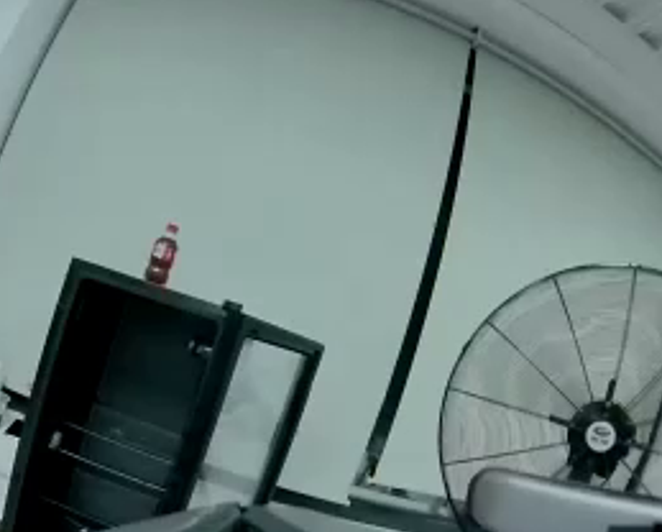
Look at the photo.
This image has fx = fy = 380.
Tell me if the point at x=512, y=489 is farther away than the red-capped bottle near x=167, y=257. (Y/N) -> N.
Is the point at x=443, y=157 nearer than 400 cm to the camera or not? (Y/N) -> Y.
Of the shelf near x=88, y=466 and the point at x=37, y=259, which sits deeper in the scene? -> point at x=37, y=259
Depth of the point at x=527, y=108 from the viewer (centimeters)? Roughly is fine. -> 178
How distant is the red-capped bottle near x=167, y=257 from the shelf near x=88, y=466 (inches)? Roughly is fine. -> 26
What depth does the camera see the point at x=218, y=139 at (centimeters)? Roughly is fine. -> 136
